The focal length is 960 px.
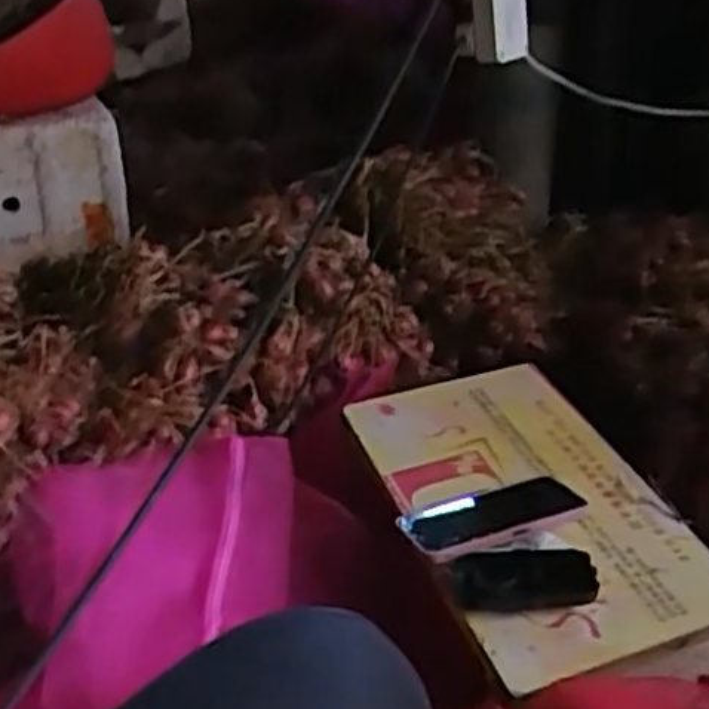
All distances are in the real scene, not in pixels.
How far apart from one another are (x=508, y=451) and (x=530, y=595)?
213 mm

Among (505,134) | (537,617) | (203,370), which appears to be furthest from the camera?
(505,134)

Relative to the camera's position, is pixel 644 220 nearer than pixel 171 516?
No

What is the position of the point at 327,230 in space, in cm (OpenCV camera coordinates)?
(-3.7, -16.8, 130.4)

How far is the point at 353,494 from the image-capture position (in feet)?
3.237

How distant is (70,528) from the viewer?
2.986 feet

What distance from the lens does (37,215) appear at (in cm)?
170.4

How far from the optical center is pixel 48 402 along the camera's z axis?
3.501 ft

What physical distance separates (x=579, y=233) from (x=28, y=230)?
0.962 meters

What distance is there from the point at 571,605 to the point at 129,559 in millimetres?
409

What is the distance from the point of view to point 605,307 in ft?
4.286

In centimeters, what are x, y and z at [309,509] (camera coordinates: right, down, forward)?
(-4.7, 16.0, 100.1)

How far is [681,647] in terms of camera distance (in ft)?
2.722

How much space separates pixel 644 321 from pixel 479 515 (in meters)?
0.420

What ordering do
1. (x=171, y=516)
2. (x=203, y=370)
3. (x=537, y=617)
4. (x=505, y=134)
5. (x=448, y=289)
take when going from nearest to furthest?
(x=537, y=617)
(x=171, y=516)
(x=203, y=370)
(x=448, y=289)
(x=505, y=134)

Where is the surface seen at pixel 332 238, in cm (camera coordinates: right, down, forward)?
(-2.8, -15.5, 127.6)

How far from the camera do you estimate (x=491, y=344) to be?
1.229 meters

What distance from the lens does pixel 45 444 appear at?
1.083 m

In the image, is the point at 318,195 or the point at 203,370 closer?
the point at 203,370

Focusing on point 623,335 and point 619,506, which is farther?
point 623,335

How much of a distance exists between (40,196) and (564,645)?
1244mm

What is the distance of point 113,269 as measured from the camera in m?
1.153
